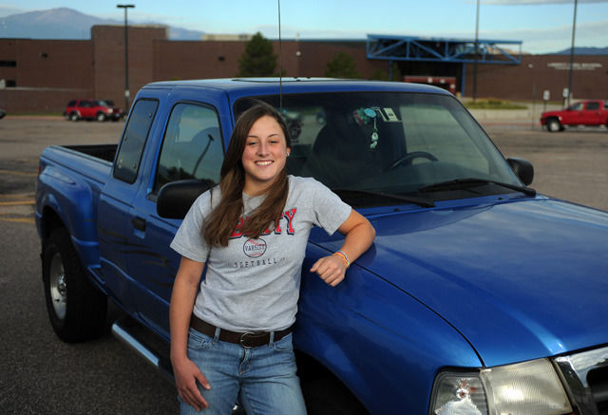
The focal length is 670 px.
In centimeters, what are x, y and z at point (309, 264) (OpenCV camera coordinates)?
(2, 22, 256)

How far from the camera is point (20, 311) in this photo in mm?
5699

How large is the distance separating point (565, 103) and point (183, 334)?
56887 millimetres

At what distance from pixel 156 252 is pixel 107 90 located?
72.1 m

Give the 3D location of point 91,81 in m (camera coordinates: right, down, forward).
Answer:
(-23.16, -13.78, 73.25)

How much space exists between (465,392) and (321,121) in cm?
184

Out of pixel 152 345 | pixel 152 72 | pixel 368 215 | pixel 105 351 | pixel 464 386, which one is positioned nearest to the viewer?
pixel 464 386

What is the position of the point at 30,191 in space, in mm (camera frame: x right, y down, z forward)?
(-5085, -301, 12500)

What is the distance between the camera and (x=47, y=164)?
5574 millimetres

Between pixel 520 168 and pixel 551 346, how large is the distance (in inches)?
84.7

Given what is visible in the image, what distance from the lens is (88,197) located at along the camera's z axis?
4.50m

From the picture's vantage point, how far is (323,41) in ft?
253

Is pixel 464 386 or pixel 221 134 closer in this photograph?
pixel 464 386

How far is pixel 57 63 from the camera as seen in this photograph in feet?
244

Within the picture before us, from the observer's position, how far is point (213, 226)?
7.85 ft

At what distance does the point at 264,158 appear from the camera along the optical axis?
98.1 inches

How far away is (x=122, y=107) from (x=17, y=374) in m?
70.4

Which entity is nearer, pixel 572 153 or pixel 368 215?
pixel 368 215

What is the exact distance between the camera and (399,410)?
2.01 metres

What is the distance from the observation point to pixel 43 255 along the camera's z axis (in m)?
5.22

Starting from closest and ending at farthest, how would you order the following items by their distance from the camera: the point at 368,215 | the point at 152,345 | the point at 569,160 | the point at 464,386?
1. the point at 464,386
2. the point at 368,215
3. the point at 152,345
4. the point at 569,160

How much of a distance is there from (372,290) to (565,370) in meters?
0.64

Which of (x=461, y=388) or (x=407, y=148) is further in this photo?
(x=407, y=148)
